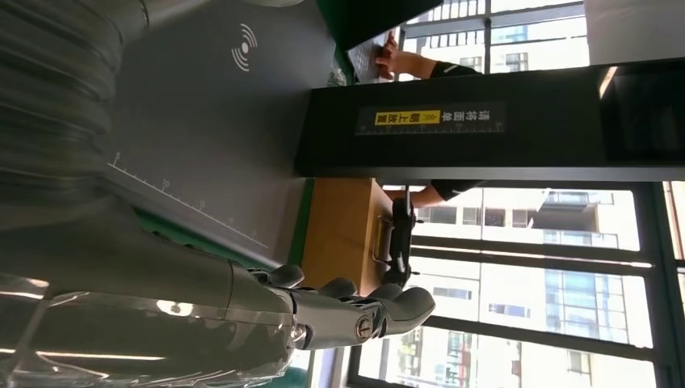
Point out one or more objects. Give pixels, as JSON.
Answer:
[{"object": "plate", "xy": [210, 121]}]

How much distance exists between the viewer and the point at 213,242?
38.5 cm

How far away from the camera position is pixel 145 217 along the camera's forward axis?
0.303m
